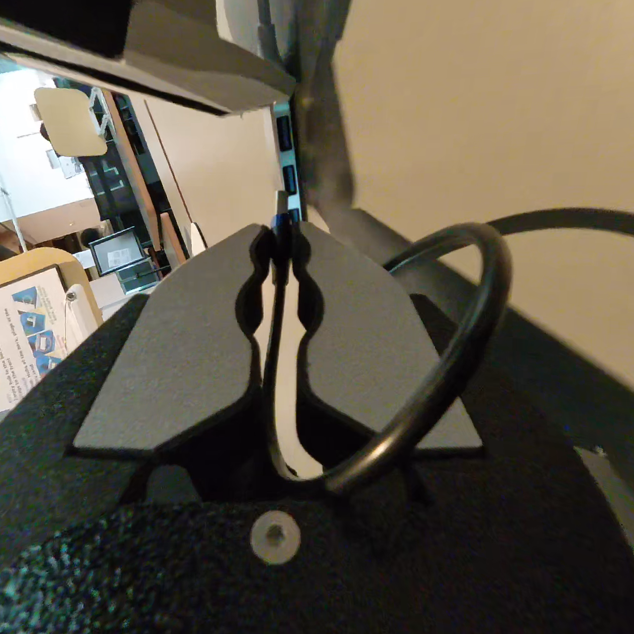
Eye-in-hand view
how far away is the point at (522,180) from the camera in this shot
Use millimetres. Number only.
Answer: 75
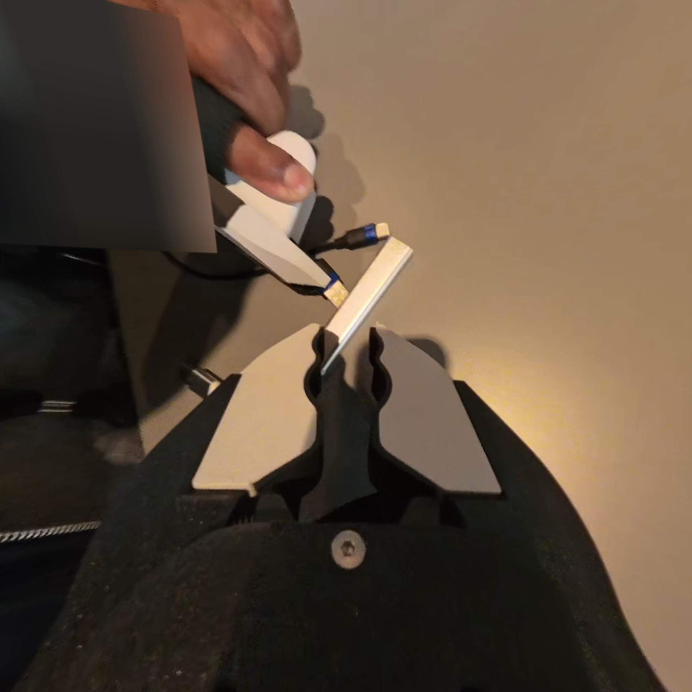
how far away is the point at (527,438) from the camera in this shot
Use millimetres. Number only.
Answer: 132
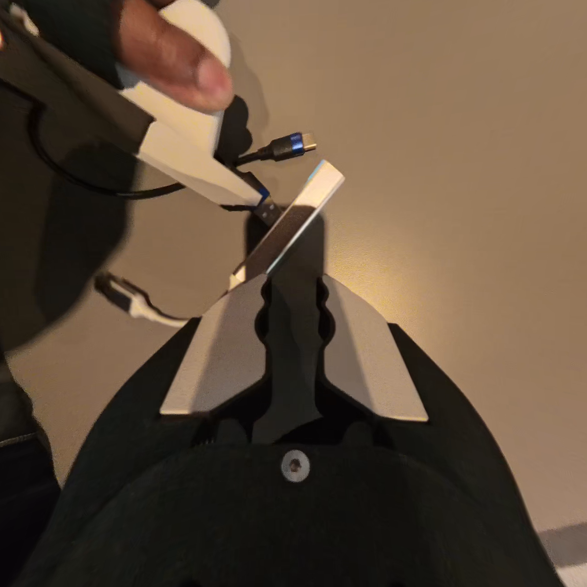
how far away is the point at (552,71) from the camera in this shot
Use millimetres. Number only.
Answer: 127
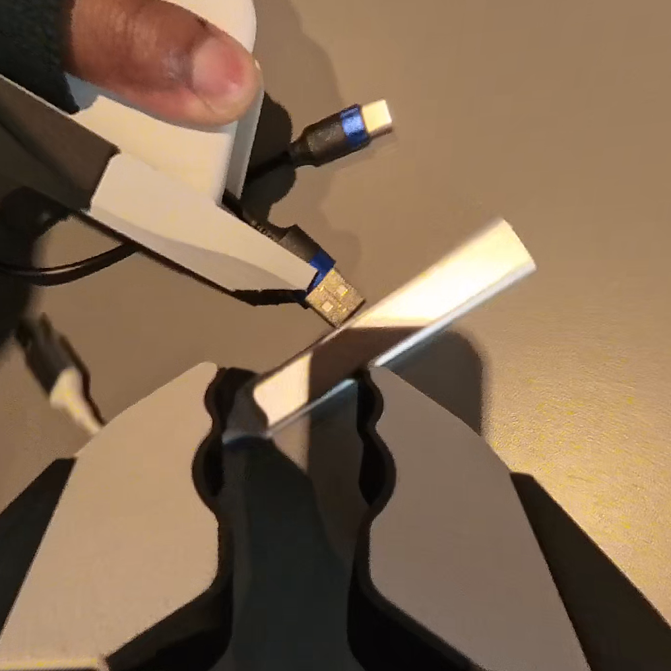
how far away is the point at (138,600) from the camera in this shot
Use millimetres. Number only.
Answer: 63
